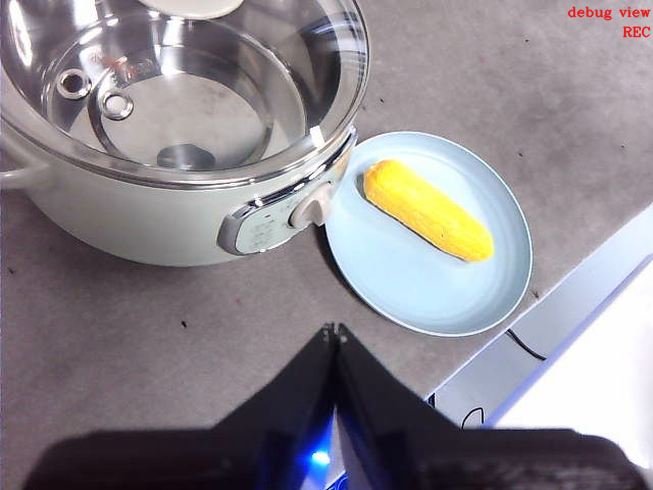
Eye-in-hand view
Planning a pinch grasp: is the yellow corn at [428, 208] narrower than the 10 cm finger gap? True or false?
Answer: true
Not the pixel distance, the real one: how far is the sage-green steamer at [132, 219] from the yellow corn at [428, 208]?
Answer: 24.2 cm
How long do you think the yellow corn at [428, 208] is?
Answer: 13.5 cm
